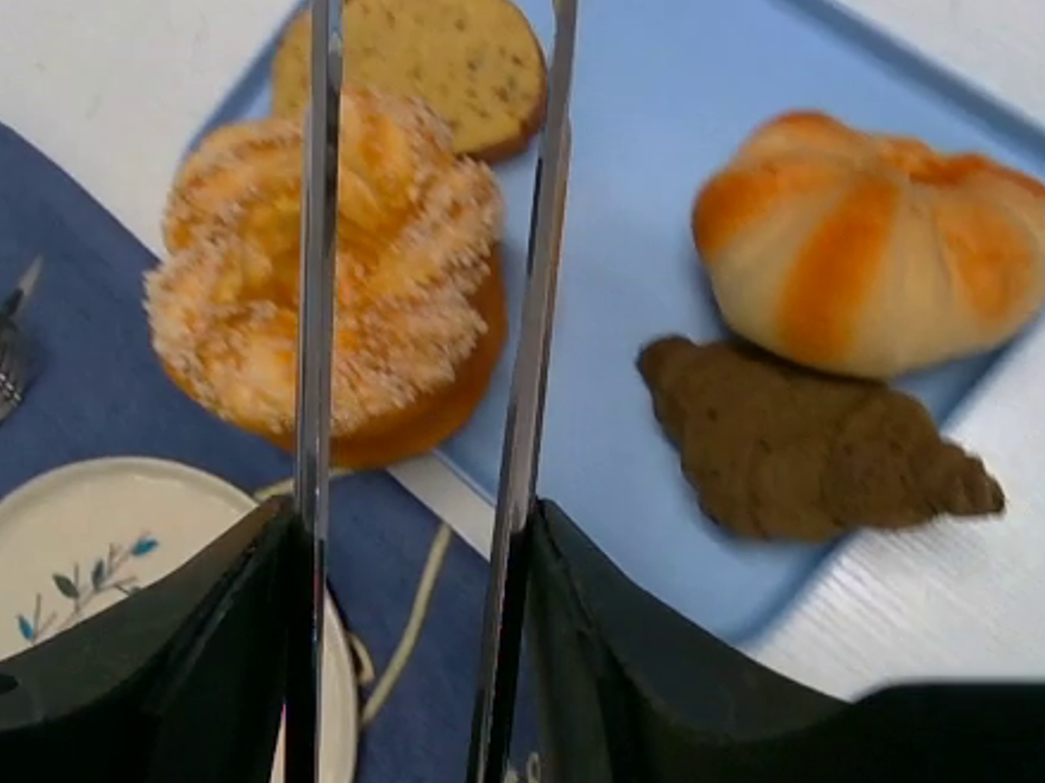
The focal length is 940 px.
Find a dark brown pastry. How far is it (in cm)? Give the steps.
Pixel: (793, 453)
Edges: (655, 414), (998, 513)
Apparent span = sqrt((998 - 655)^2 + (513 - 414)^2) = 357 px
Real span ≈ 10.3 cm
Distance = focal length * real span / apparent span = 940 * 10.3 / 357 = 27.1 cm
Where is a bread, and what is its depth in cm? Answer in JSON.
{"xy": [862, 255], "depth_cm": 26.0}
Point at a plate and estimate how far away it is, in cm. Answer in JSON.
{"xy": [89, 531], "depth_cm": 39.3}
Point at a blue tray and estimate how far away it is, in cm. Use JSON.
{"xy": [703, 41], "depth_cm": 35.7}
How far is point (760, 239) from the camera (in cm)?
27.7
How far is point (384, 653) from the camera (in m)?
0.35
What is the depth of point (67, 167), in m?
0.43
